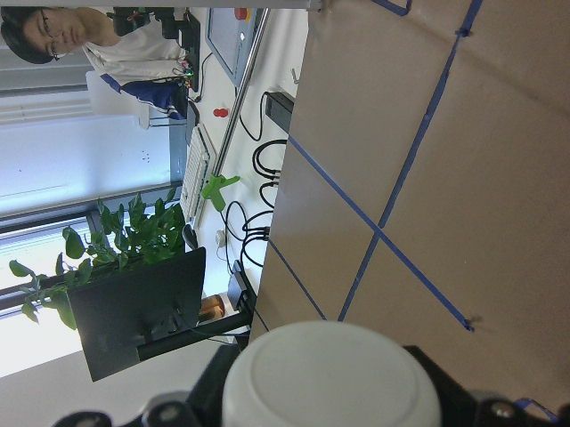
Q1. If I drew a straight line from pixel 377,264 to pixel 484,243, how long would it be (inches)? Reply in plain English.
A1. They're about 6.9 inches apart.

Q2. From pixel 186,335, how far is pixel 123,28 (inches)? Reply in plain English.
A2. Roughly 33.1 inches in a straight line.

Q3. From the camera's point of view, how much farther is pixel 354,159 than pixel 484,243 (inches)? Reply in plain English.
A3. Roughly 5.7 inches.

